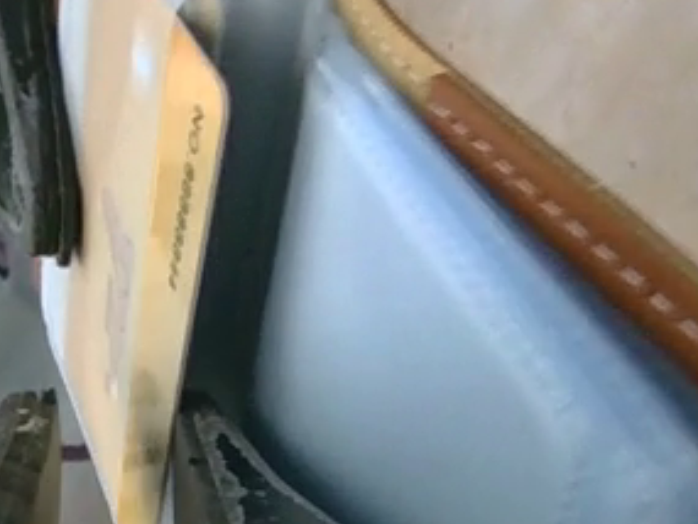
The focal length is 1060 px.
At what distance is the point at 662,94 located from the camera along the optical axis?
330 mm

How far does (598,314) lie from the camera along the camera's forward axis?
81mm

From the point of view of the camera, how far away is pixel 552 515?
0.081 m

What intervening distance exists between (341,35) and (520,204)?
0.106 feet

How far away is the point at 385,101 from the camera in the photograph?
3.98 inches

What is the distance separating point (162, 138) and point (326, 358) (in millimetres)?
34

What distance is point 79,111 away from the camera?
0.534 ft

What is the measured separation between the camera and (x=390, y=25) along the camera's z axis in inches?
4.11

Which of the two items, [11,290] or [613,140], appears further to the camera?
[11,290]

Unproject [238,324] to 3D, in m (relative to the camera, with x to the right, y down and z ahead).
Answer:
(-0.014, 0.008, 0.134)

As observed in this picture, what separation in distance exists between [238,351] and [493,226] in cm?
5.5

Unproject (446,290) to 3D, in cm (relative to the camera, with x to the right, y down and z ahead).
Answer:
(0.7, 0.2, 9.0)

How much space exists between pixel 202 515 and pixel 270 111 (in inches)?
1.86

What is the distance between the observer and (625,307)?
8.1cm

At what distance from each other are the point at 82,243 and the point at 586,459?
10.7 centimetres

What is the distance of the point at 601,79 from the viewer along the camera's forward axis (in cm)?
35.1

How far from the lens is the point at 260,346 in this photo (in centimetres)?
13.2

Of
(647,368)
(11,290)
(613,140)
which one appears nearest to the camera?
(647,368)

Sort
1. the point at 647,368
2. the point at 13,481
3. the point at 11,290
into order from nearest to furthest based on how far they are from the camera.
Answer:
the point at 647,368 → the point at 13,481 → the point at 11,290

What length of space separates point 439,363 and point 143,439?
63 mm

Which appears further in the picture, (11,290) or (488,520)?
(11,290)

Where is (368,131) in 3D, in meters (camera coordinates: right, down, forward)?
(0.001, -0.012, 0.100)

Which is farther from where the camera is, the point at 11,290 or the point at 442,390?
the point at 11,290
